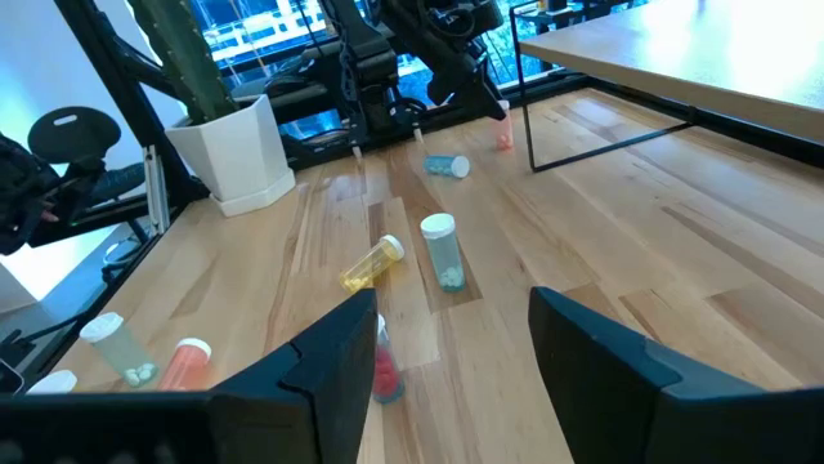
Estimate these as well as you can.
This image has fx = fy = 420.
horizontal and vertical fingertip correction for the pink bottle at pixel (x=184, y=378) (inches): 7.6 left, 6.3 down
tool tip to the white cap at pixel (x=439, y=224) along axis (inches): 8.1
distance camera to the pink bottle at pixel (x=184, y=378) (inches): 12.5
